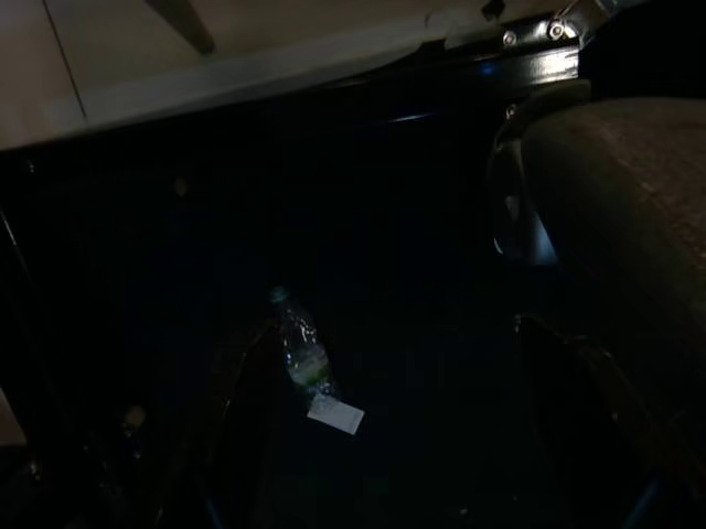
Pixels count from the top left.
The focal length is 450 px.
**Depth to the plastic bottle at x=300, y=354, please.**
Estimated at 62.6 cm.

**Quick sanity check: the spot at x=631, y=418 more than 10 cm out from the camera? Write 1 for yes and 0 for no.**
0

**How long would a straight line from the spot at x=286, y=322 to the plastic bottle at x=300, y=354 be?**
Straight line: 5.2 cm.

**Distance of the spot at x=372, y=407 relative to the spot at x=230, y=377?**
That's roughly 60.6 cm.

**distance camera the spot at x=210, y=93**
The spot at x=210, y=93 sits about 61.1 cm away.

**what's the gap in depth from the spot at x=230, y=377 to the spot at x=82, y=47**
That's about 54.1 cm.

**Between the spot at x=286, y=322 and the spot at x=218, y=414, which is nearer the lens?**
I'd say the spot at x=218, y=414.

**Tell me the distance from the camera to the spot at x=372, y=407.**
About 65.5 cm from the camera.

